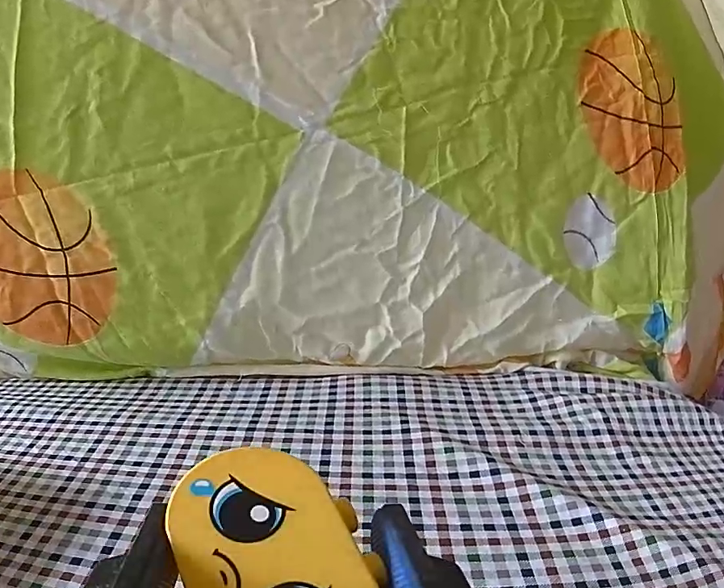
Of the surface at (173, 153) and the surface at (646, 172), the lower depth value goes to the surface at (173, 153).
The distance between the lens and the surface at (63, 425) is 0.325 meters.
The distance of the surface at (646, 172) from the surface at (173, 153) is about 0.418 meters.
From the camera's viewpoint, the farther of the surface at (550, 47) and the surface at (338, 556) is the surface at (550, 47).
